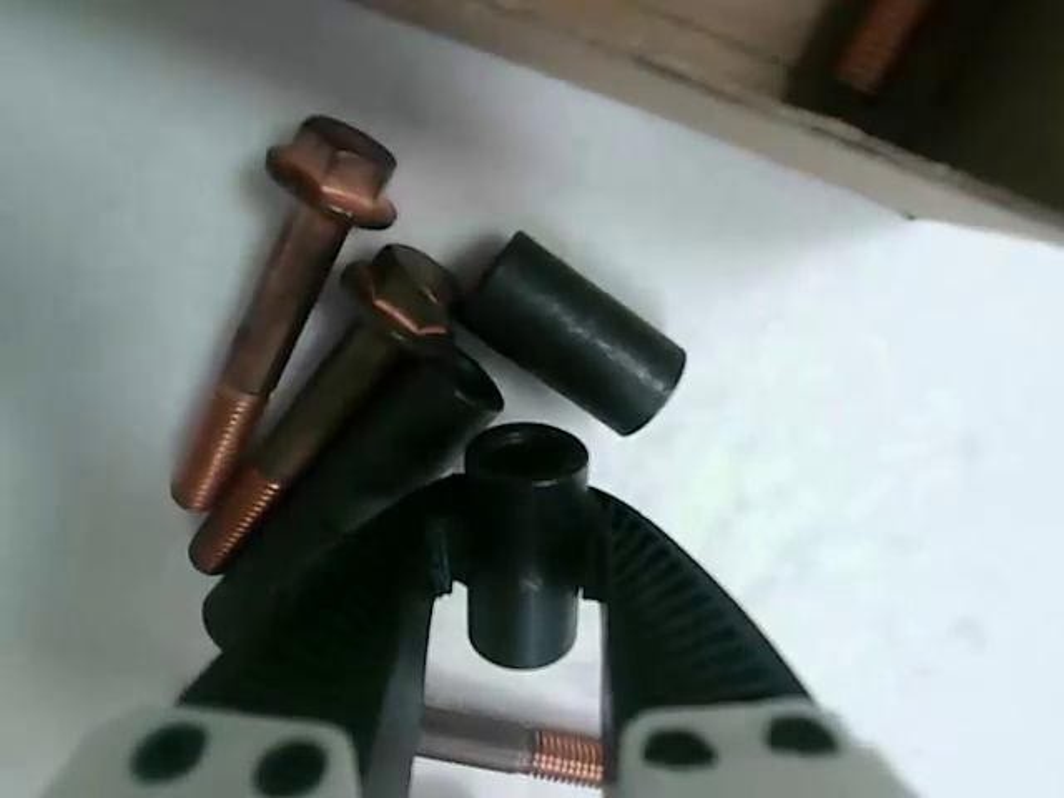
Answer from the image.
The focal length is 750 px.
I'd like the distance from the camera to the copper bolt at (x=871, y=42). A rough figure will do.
About 11cm
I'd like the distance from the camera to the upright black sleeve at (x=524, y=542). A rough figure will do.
About 11cm
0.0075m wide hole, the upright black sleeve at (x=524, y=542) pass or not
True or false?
False
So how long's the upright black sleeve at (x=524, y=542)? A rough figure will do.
About 4cm
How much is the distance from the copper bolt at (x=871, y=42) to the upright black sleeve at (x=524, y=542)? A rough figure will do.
About 9cm
